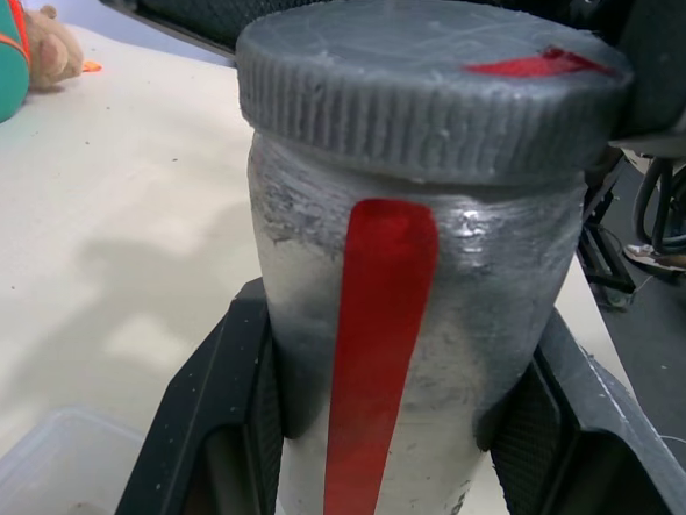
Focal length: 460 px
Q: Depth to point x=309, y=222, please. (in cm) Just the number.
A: 5.6
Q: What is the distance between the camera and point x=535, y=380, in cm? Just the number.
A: 6.4
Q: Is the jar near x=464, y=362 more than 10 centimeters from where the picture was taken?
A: no
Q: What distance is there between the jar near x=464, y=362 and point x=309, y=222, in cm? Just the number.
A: 2.7
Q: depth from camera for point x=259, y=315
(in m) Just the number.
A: 0.073
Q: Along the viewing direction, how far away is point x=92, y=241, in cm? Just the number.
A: 31.4
